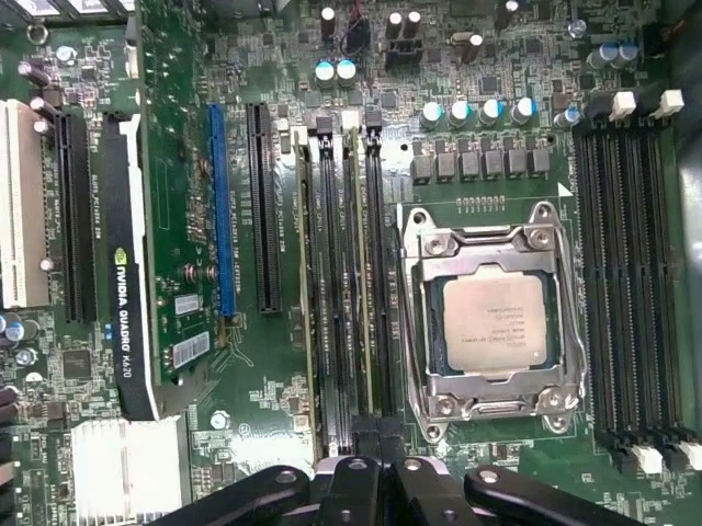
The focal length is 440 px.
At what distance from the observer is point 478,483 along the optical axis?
0.106 m

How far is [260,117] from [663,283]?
0.190 m

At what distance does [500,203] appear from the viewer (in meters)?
0.193

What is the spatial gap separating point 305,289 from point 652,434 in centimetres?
16.2

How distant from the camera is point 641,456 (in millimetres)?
176

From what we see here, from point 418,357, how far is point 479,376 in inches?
1.07

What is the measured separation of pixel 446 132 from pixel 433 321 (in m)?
0.084

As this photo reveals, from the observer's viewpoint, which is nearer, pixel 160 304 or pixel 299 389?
pixel 160 304

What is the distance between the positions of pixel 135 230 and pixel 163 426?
9.9 cm

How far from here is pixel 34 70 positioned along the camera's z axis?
18.2 centimetres

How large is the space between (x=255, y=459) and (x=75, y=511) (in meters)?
0.082

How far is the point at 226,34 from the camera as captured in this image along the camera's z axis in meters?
0.193

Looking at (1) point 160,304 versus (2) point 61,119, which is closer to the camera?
(1) point 160,304

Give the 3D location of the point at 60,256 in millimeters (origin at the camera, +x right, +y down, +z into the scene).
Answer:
(-127, -6, 190)

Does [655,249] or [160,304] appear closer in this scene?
[160,304]

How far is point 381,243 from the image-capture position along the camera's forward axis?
0.189 meters

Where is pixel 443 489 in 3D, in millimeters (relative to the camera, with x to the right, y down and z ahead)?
(22, 51, 101)

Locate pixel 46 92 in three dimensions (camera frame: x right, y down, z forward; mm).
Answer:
(-133, -78, 189)

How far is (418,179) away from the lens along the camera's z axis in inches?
7.47

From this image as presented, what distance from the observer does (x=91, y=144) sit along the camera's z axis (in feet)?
0.627

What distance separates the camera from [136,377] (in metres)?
0.121
